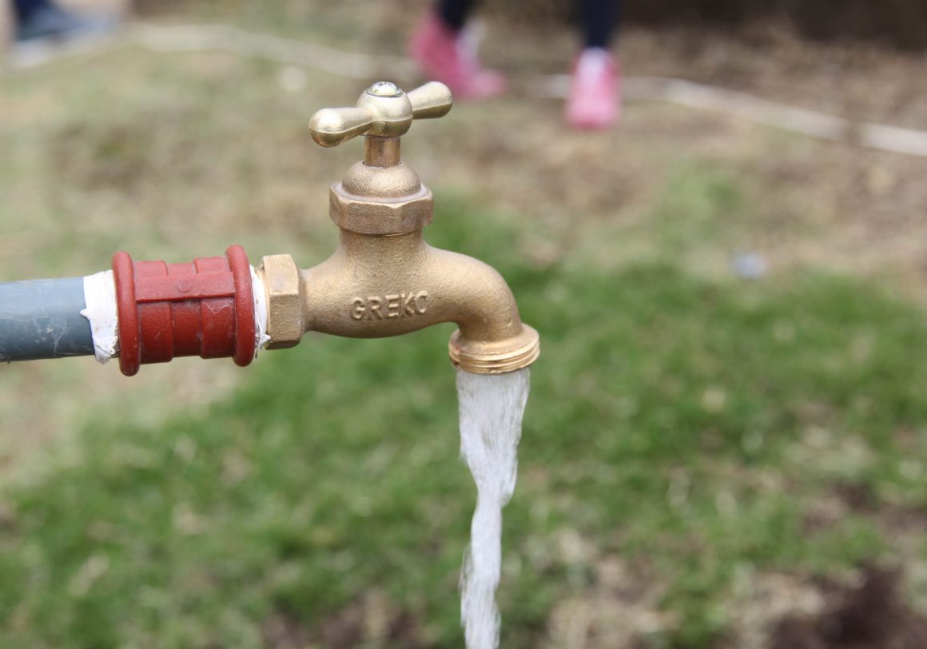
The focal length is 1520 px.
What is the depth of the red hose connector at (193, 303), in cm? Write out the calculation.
Edge pixels: (116, 308), (253, 308)
Physical span ≈ 3.7 cm
Apparent span = 253 - 116 = 137 px
Depth = focal length · physical span / apparent span = 1520 · 3.7 / 137 = 41.1 cm
